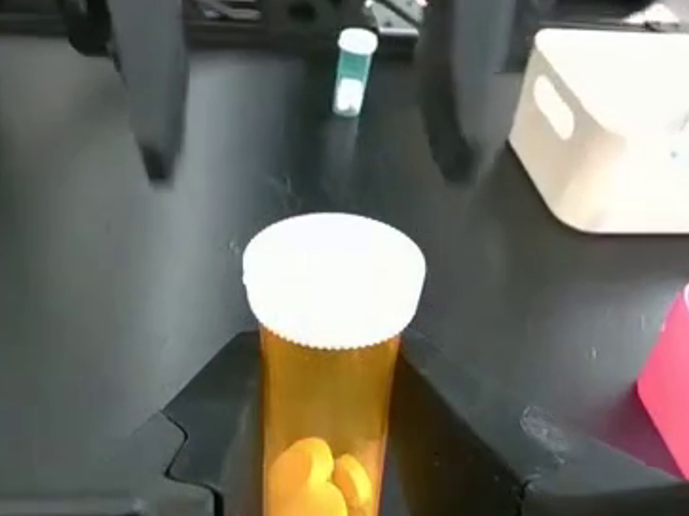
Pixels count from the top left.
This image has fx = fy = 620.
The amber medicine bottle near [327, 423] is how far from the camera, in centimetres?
roughly 9.2 centimetres

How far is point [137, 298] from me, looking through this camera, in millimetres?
roughly 334 millimetres

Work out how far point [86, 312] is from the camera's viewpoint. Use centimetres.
roughly 32.1 centimetres

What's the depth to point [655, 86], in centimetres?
roughly 48.8 centimetres

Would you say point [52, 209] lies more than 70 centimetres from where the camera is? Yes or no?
no

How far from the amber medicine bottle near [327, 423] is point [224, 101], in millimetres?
roughly 431 millimetres

